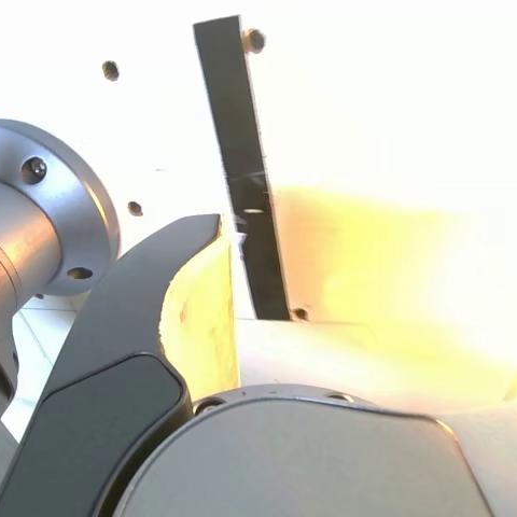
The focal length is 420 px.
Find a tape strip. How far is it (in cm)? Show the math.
Pixel: (246, 173)
Edge pixels: (225, 174), (264, 167)
Size in the image = √((264 - 225)² + (174 - 167)²) = 40 px
Real size ≈ 1.8 cm
Depth = focal length × real size / size in the image = 420 × 1.8 / 40 = 18.9 cm
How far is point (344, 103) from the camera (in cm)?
16.2
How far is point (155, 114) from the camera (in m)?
0.186
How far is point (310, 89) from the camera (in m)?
0.163
